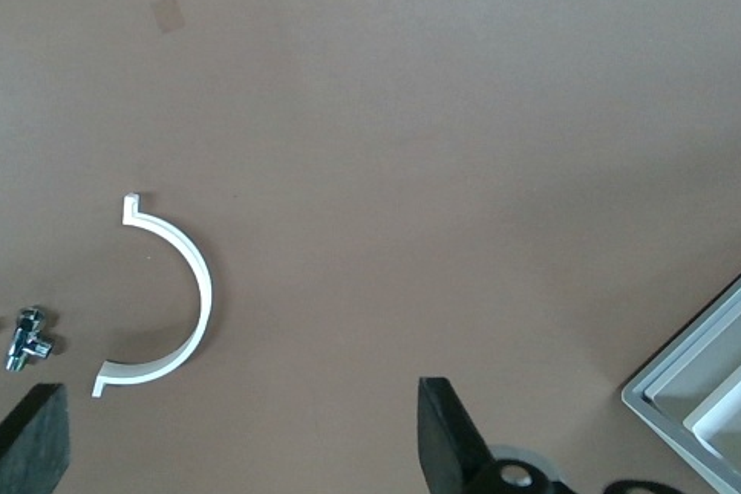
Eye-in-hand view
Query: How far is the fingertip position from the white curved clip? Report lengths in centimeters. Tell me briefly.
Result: roughly 43.5 cm
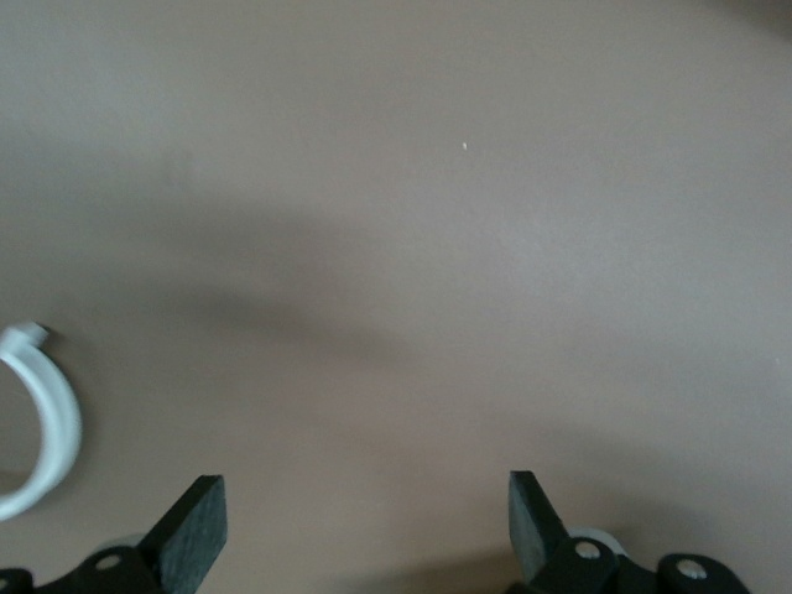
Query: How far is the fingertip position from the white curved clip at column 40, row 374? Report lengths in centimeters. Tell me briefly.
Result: roughly 33.7 cm
